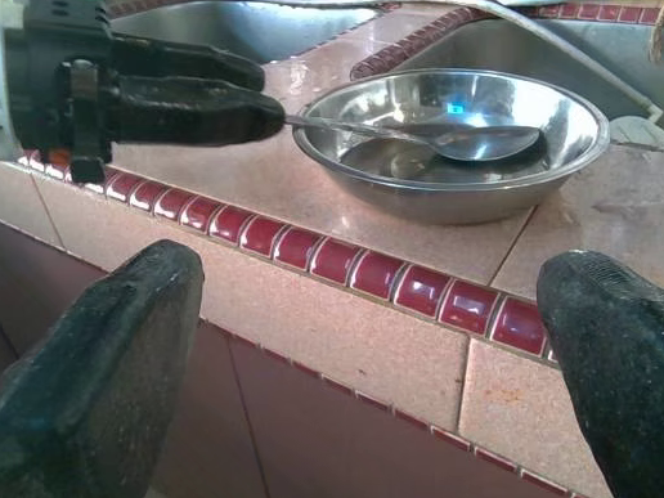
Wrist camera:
The camera sees the spot at pixel column 458, row 233 at a depth of 23 cm.
Measured in 3D, the distance from the spot at pixel column 620, row 278 to the spot at pixel column 626, row 479 is 3 cm.
The depth gap between the spot at pixel column 49, row 110 and the farther spot at pixel column 337, row 276 is 3 cm.
From the camera's viewpoint, the closer of the spot at pixel column 494, row 445 and the spot at pixel column 626, row 479 is the spot at pixel column 626, row 479.
The spot at pixel column 285, row 21 sits 75 cm from the camera.
Along the camera's viewing axis, the spot at pixel column 620, row 278 is 8 cm out.
From the spot at pixel column 337, row 276 to the spot at pixel column 49, row 110 it is 13 cm.
